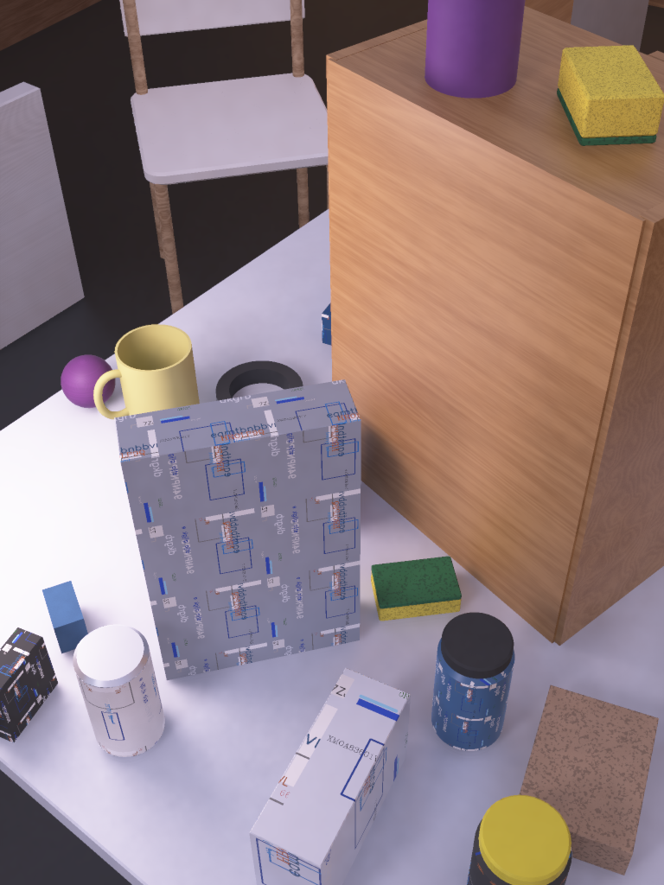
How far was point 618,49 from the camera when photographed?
844 millimetres

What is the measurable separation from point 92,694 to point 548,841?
0.396 metres

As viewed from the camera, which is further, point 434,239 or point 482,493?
point 482,493

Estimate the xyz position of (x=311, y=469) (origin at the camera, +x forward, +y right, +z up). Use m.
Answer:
(0.893, -0.017, -0.023)

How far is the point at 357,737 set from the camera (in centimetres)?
88.1

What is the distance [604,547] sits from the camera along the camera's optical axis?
1001 millimetres

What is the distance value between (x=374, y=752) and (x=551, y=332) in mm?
372

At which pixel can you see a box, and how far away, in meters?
(247,524), 0.920 meters

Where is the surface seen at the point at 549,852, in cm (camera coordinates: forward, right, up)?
(80.0, 16.4, -30.9)

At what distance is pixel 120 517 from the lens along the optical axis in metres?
1.204

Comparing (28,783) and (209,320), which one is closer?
(28,783)

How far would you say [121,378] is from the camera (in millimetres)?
1257

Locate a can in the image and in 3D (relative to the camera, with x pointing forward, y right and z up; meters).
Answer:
(119, 690), at (0.907, -0.181, -0.212)

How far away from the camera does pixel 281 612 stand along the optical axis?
1014 mm

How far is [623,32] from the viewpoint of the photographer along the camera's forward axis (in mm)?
3534

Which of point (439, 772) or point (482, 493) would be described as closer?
point (439, 772)

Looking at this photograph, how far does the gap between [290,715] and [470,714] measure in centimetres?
18.2

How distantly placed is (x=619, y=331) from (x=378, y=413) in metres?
0.383

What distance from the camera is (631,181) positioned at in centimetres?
77.2
